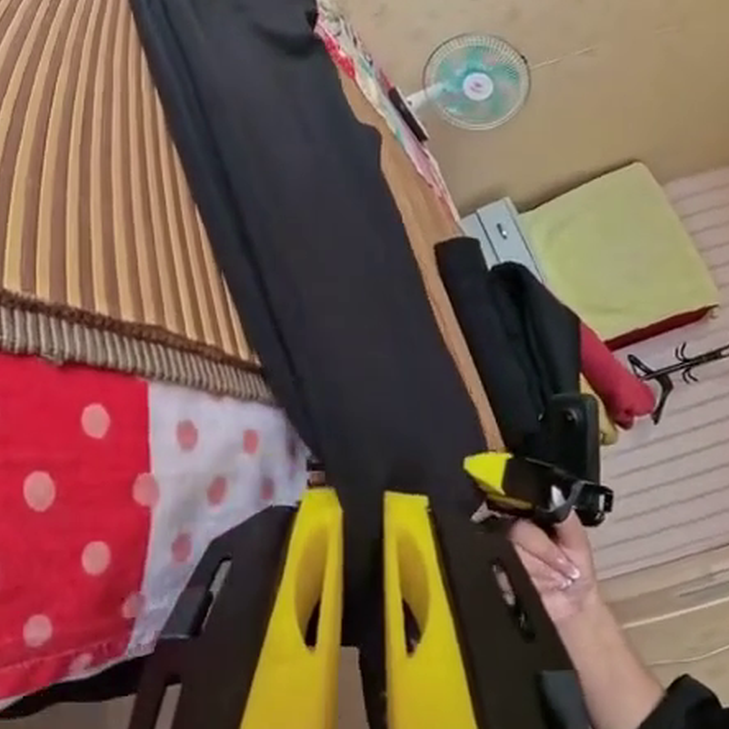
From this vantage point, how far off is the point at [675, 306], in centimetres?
201.9 centimetres

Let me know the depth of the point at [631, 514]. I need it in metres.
2.158 metres

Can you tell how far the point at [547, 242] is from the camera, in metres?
2.359 metres

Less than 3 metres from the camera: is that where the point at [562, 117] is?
yes

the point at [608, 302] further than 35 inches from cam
yes

